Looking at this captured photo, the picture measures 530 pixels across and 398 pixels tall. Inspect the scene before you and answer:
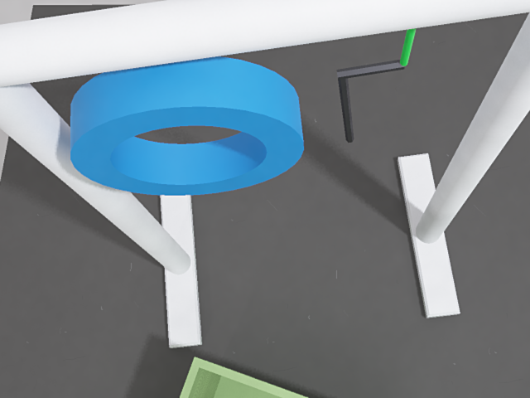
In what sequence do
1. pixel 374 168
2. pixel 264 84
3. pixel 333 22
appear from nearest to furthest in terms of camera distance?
pixel 333 22 < pixel 264 84 < pixel 374 168

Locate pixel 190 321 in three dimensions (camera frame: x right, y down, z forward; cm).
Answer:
(-7.1, 11.6, 60.9)

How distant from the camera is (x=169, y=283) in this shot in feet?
2.042

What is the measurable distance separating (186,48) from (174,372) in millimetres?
431

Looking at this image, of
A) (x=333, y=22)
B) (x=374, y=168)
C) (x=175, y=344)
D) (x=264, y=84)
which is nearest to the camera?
(x=333, y=22)

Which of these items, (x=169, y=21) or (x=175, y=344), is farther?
(x=175, y=344)

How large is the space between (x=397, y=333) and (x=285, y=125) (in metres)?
0.371

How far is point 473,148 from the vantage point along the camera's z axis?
1.284ft

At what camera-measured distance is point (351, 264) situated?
2.047ft

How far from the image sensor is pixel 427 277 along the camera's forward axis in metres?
0.602

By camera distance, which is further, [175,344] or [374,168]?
[374,168]

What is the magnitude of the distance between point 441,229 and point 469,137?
18.6 centimetres

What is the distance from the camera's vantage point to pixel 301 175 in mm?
656

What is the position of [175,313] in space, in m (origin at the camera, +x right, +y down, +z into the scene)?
(-0.085, 0.109, 0.613)

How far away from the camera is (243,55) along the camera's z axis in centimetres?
70.4

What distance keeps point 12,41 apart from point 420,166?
1.532 feet

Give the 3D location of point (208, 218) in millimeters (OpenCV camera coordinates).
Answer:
(-58, 20, 651)

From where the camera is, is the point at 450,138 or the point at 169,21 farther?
the point at 450,138

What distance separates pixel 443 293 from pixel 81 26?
1.485 ft

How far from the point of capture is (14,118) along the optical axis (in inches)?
11.12

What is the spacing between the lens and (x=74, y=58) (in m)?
0.244

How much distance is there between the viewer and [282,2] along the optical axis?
23.7 cm

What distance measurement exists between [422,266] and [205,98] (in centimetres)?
39.8
